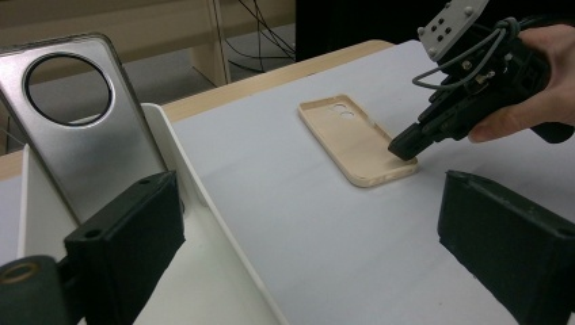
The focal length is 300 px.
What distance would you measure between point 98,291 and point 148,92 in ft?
6.85

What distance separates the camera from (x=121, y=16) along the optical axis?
1351 millimetres

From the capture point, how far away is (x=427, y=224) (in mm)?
267

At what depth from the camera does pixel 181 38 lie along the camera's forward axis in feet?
5.09

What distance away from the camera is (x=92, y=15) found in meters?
1.29

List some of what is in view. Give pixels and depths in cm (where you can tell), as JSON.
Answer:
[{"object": "white bin", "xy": [195, 197]}, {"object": "grey phone case", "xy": [82, 127], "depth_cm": 22.7}, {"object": "beige phone case", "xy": [351, 138], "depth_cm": 36.5}]

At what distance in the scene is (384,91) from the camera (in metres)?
0.46

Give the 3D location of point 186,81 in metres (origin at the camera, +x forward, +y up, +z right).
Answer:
(2.004, 0.554, -0.684)

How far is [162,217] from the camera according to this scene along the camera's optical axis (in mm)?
81

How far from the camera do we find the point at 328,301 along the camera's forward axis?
21.5 centimetres

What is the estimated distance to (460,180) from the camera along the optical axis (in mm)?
88

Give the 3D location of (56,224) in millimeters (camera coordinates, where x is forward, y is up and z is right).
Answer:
(197, -41, -156)

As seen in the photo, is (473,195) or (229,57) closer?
(473,195)

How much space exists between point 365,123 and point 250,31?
154.8 centimetres

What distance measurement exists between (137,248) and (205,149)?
29.4 cm

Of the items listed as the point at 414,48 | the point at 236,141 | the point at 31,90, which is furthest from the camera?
the point at 31,90

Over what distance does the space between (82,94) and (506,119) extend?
2.33 metres

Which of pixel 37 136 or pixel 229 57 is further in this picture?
pixel 229 57
